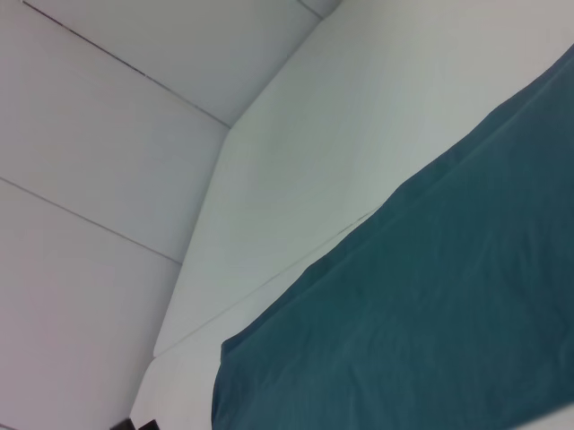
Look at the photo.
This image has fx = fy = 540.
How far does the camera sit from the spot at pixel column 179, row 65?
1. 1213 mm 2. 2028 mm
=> 1
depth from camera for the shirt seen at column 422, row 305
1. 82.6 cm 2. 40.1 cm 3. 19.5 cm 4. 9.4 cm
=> 2
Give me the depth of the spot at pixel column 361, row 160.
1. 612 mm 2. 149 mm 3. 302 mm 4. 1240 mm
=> 1
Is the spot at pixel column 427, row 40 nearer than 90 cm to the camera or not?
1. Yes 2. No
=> 1
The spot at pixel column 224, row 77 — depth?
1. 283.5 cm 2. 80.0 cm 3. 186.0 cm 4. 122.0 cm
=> 4
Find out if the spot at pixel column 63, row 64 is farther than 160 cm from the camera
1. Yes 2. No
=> 2
